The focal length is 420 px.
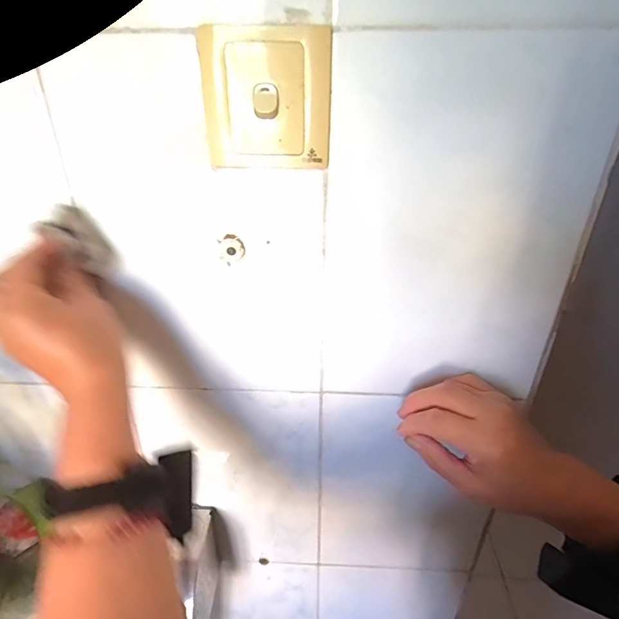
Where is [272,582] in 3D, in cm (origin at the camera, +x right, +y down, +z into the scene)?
(-5.2, 38.4, 58.6)

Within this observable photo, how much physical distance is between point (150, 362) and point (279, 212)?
198 millimetres

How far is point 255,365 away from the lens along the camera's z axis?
40.0 cm

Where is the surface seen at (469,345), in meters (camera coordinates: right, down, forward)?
(0.146, 0.033, 0.380)

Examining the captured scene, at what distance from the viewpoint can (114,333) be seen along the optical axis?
1.041 feet

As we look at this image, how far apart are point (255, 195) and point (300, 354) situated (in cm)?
15.2

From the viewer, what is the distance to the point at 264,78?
27.7 cm

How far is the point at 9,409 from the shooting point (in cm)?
44.5

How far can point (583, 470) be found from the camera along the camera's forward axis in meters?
0.331

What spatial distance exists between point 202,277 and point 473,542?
0.477 m

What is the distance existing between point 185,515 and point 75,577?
0.312 feet

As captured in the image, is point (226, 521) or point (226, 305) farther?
point (226, 521)

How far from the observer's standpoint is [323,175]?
311 millimetres

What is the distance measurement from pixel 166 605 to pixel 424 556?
40.7 cm

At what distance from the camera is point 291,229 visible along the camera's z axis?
0.331 meters

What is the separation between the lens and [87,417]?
281 mm

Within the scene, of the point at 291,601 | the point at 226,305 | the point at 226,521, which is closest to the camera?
the point at 226,305

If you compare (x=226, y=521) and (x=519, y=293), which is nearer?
(x=519, y=293)

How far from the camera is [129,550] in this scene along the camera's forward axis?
0.251m

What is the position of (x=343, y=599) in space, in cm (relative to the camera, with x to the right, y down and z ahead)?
(4.9, 41.6, 59.8)

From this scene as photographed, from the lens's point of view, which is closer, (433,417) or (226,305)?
(433,417)

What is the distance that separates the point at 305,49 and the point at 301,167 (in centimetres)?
7.3

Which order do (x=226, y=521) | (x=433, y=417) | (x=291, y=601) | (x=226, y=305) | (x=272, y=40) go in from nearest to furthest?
1. (x=272, y=40)
2. (x=433, y=417)
3. (x=226, y=305)
4. (x=226, y=521)
5. (x=291, y=601)
